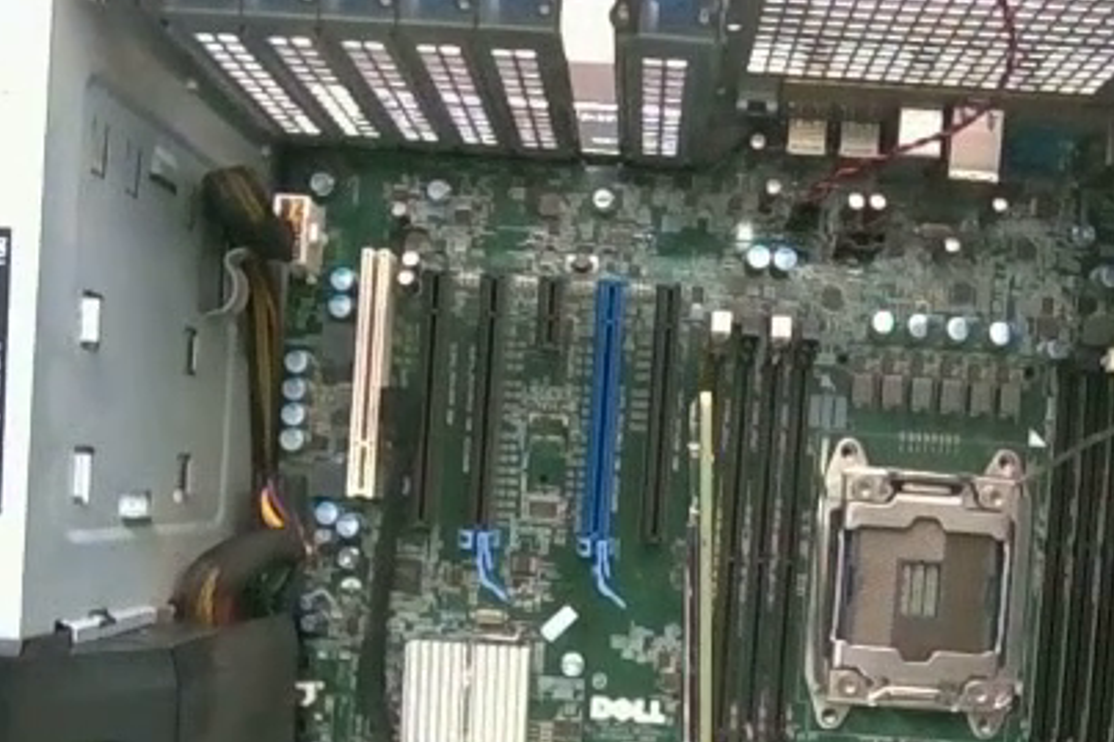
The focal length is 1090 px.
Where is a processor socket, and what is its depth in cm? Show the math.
Pixel: (922, 577)
Edges: (910, 707), (926, 473)
Span in the image = √((926 − 910)² + (707 − 473)²) = 235 px
Actual span ≈ 8.3 cm
Distance = focal length × actual span / span in the image = 1090 × 8.3 / 235 = 38.5 cm
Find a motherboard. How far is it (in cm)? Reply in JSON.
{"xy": [776, 453], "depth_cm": 38.4}
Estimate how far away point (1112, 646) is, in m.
0.384
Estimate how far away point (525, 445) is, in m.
0.387
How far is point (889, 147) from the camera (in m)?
0.373
